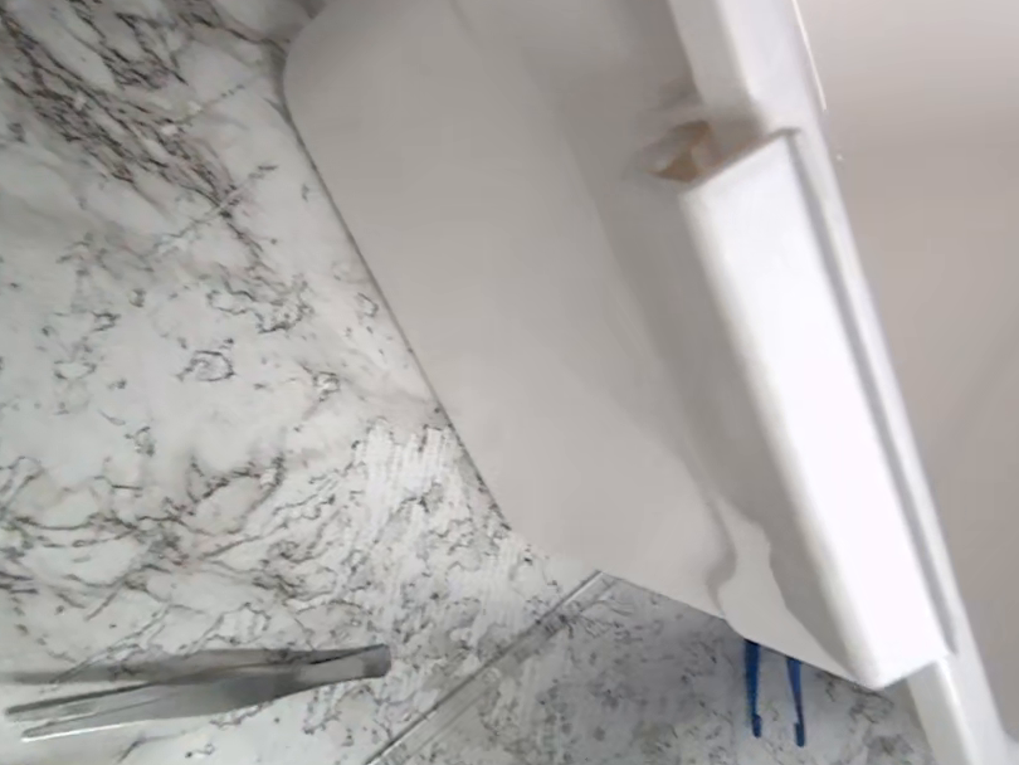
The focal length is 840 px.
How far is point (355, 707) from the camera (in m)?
0.285
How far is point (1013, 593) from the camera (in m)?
0.218
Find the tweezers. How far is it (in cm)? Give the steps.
Pixel: (245, 685)
Edges: (28, 726), (389, 657)
Apparent size = √((389 - 28)² + (726 - 657)²) = 368 px
Physical size ≈ 11.1 cm
Depth = focal length · physical size / apparent size = 840 · 11.1 / 368 = 25.3 cm
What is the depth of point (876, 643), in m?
0.146
